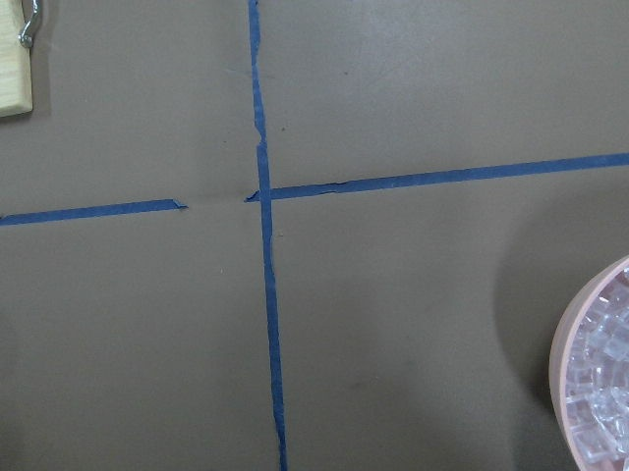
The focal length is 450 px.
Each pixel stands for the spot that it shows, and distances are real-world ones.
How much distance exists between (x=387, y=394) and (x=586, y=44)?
0.340 m

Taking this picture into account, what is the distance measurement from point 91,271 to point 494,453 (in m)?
0.388

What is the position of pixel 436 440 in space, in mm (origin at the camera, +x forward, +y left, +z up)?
(378, -101, -172)

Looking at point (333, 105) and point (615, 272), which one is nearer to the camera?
point (615, 272)

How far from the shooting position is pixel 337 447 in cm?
38.8

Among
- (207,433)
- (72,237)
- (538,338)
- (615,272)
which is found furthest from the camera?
(72,237)

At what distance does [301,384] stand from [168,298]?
0.142 meters

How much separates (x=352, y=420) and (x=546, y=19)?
14.98 inches

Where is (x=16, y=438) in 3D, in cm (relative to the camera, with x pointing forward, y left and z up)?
(42.5, 28.2, -19.3)

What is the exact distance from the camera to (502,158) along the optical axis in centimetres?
38.4

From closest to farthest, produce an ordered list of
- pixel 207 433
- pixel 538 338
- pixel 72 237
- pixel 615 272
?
pixel 615 272 → pixel 538 338 → pixel 207 433 → pixel 72 237

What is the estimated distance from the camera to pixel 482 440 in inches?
14.69

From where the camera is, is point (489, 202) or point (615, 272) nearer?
point (615, 272)

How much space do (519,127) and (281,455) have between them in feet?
1.141

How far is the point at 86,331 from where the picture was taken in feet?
1.384

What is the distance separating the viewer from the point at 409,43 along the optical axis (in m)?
0.399

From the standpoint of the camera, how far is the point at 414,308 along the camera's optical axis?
1.268 feet

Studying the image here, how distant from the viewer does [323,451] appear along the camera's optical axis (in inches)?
15.33

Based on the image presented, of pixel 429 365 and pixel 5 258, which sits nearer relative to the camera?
pixel 429 365

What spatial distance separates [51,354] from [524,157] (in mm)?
461

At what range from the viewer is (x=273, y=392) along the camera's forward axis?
398 mm

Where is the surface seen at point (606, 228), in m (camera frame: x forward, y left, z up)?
(0.370, -0.238, 0.005)

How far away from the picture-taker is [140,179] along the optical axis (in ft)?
1.389
